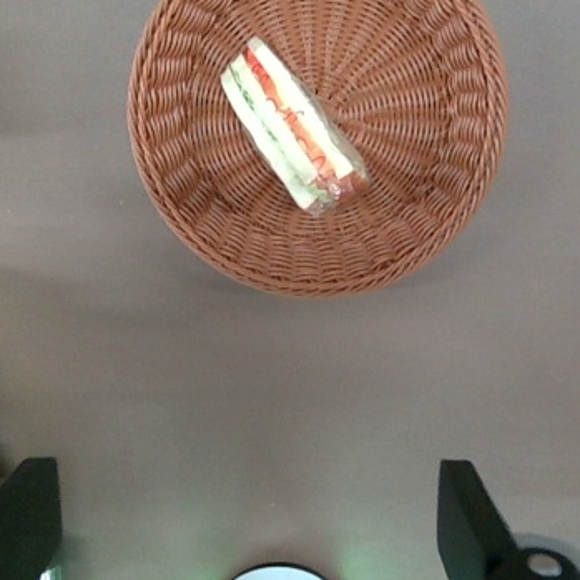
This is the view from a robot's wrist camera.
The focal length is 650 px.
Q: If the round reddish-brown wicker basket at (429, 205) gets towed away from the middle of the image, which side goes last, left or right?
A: Left.
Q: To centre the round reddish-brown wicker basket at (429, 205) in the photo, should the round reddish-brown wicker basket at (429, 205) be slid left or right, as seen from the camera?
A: Left.
